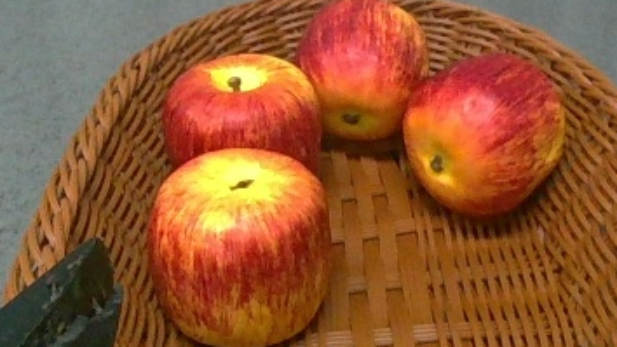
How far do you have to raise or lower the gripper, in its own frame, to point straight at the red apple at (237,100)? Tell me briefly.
Go 3.1 in down.
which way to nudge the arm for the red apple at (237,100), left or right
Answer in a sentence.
From the hand's current position, the red apple at (237,100) is to the left.
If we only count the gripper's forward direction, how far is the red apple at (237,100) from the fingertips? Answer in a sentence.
The fingertips would come level with the red apple at (237,100) after a forward move of 7.1 in.
